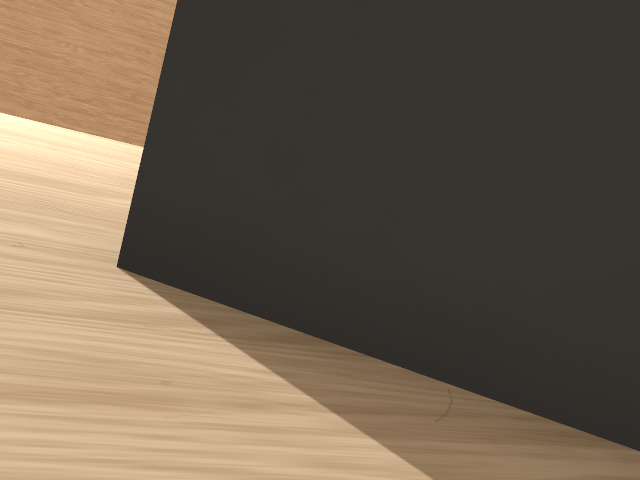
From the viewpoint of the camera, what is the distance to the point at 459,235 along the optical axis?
0.196 m

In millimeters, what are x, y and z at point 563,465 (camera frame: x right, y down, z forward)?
(66, 61, 167)

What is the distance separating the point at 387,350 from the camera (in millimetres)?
206

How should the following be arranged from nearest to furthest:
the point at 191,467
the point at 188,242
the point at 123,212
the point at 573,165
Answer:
the point at 191,467 < the point at 573,165 < the point at 188,242 < the point at 123,212

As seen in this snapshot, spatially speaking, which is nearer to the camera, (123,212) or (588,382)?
(588,382)

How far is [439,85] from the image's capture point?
7.55 inches

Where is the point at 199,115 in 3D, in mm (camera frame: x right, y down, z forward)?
(-41, -42, 210)

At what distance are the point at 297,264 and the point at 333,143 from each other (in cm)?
4.2

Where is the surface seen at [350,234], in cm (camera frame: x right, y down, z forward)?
(1.0, -0.2, 20.4)

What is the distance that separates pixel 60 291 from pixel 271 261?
67 mm

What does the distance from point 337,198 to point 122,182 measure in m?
0.227

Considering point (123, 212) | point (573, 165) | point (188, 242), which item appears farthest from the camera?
point (123, 212)

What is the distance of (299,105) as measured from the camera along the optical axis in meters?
0.202

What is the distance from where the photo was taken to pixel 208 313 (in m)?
0.204

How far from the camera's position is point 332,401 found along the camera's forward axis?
16.5 cm

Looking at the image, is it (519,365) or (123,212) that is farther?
(123,212)

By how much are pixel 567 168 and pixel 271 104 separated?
0.313ft

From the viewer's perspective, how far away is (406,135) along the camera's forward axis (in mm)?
196

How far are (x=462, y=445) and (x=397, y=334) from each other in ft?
0.163

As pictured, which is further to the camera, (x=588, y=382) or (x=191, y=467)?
(x=588, y=382)

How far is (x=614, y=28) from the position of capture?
179 mm

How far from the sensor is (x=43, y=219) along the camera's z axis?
257 millimetres

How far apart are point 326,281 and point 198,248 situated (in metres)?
0.047
